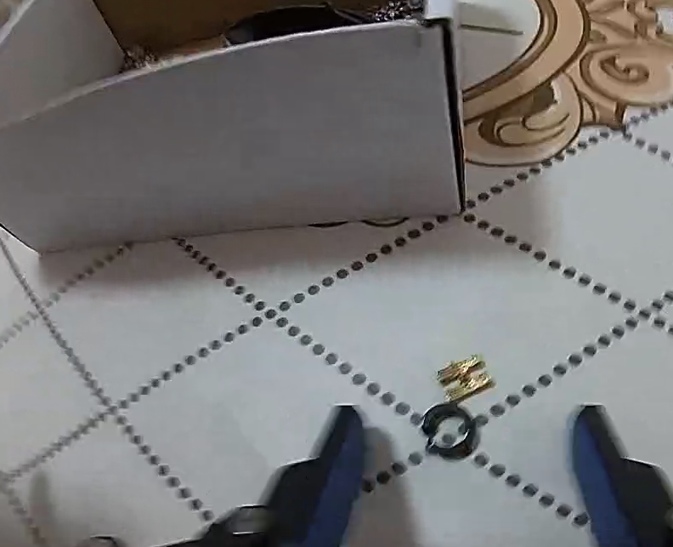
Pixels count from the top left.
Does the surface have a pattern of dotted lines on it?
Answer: Yes, dark dotted lines cross the white surface.
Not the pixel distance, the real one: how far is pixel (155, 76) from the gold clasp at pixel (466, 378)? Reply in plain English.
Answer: Pixel (155, 76) and the gold clasp at pixel (466, 378) sit about 4.2 in from each other.
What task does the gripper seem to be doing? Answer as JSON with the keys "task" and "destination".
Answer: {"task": "picking up small items from the patterned surface", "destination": "possibly the open box"}
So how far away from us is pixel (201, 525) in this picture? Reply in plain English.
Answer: From the viewpoint of this photo, pixel (201, 525) is 5.1 in away.
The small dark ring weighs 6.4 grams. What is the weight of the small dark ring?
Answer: 6.4 grams
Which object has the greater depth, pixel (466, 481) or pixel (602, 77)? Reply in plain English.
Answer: Between pixel (466, 481) and pixel (602, 77), the greater distance from the camera belongs to pixel (602, 77).
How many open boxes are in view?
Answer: One box.
